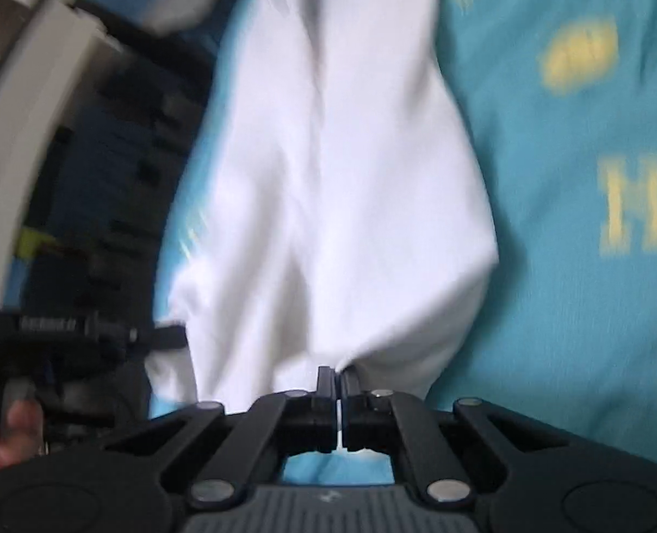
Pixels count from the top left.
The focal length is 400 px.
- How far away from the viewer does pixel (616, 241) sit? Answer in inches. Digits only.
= 6.6
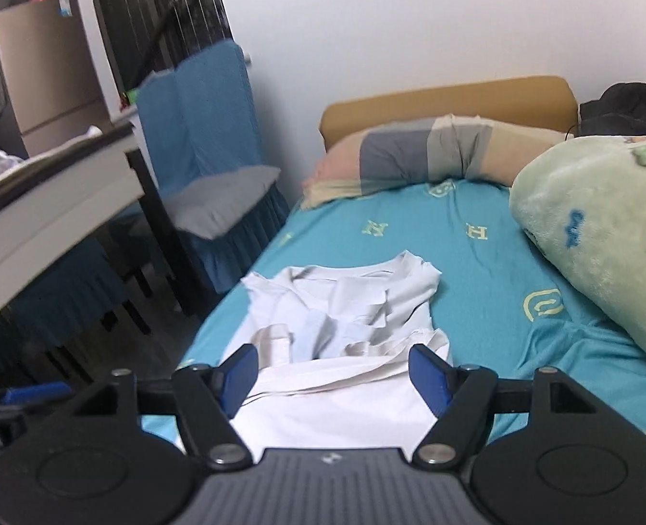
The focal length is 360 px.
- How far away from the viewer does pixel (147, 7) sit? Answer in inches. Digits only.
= 50.7
